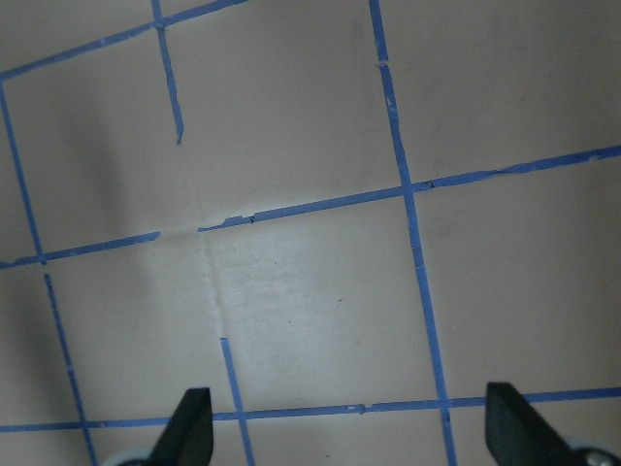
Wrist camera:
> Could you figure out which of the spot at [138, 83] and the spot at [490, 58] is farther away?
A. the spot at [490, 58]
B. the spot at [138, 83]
B. the spot at [138, 83]
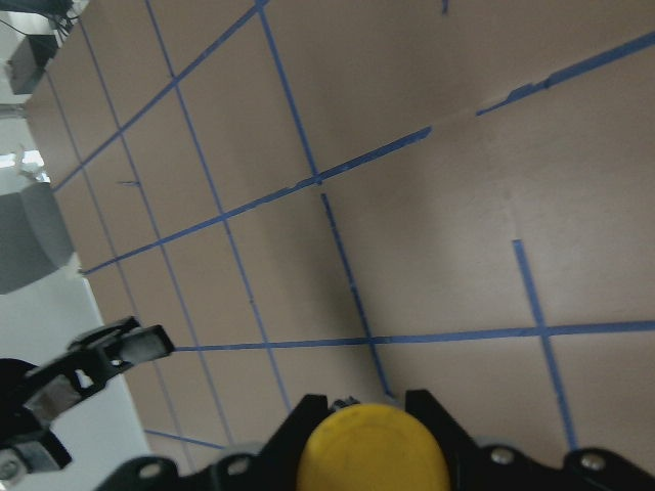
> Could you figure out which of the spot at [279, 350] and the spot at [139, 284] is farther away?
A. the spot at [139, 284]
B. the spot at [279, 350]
A. the spot at [139, 284]
